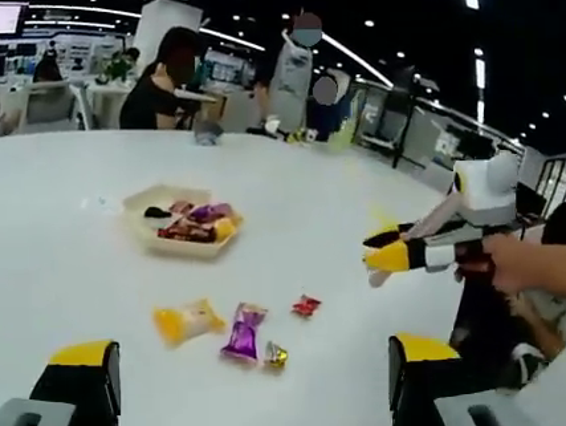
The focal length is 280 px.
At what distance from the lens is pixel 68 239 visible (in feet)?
1.091

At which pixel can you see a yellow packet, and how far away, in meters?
(188, 320), 0.278 meters

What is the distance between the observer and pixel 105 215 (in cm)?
42.2

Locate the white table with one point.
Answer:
[1,243]

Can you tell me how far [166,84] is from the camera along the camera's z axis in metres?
1.031

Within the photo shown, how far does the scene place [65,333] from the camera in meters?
0.209

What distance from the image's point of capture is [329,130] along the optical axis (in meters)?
1.742

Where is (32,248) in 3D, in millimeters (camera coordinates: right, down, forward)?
(-355, 54, 281)

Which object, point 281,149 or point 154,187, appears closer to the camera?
point 154,187

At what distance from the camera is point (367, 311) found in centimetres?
41.0

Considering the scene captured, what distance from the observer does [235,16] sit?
4684 millimetres

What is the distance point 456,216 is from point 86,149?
0.886m

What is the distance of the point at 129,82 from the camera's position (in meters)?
2.501

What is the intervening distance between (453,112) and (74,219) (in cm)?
607.4

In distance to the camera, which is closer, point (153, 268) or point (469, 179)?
point (469, 179)

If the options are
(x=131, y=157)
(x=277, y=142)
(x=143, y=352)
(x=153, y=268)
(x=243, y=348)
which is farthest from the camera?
(x=277, y=142)

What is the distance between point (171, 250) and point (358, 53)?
5970 millimetres

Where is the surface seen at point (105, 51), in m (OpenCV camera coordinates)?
(-3.545, -3.377, 4.220)

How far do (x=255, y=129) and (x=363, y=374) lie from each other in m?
1.497
